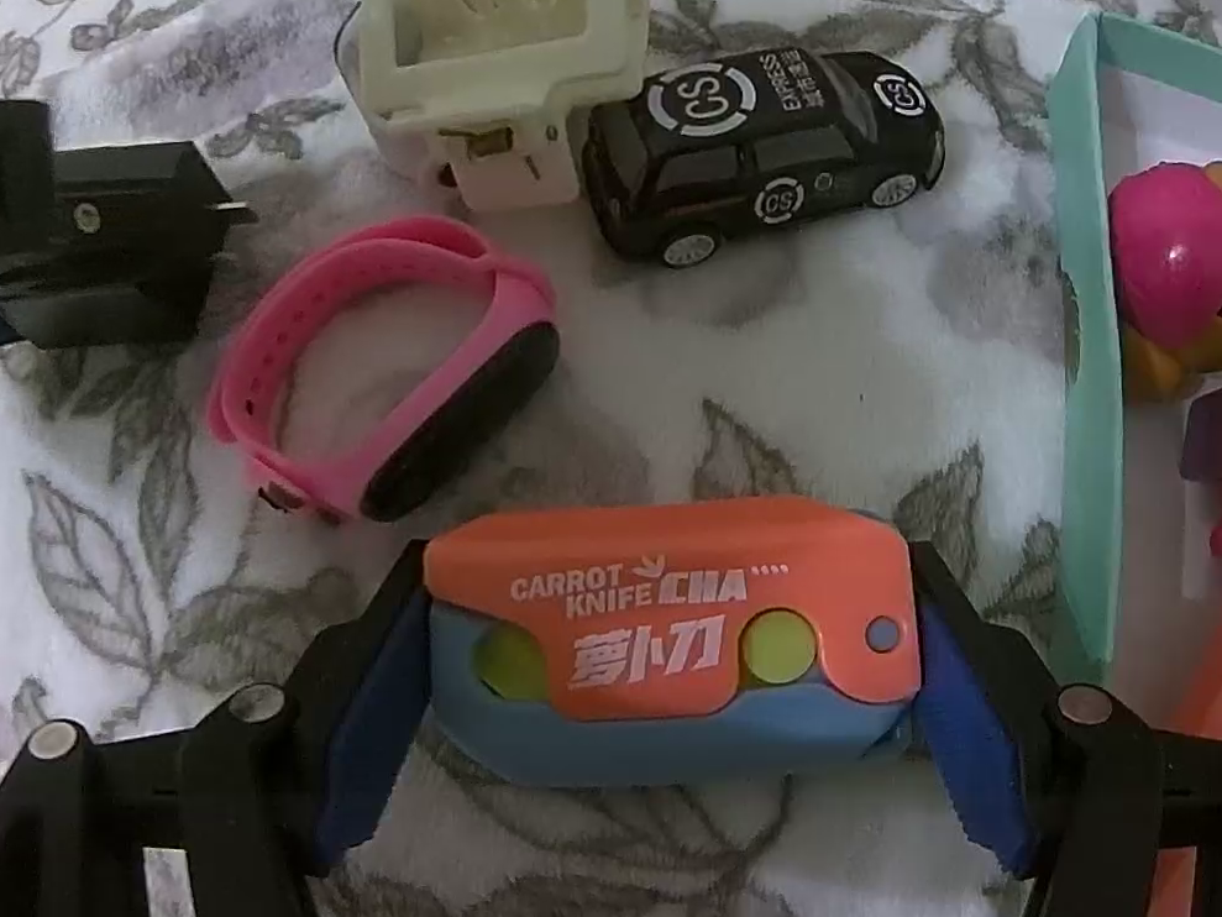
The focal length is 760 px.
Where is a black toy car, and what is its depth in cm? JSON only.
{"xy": [761, 139], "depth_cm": 12.8}
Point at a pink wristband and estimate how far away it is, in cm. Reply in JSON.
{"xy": [425, 440], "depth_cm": 11.7}
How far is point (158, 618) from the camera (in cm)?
11.9
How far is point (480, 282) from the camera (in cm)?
13.3
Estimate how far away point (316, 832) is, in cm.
6.1
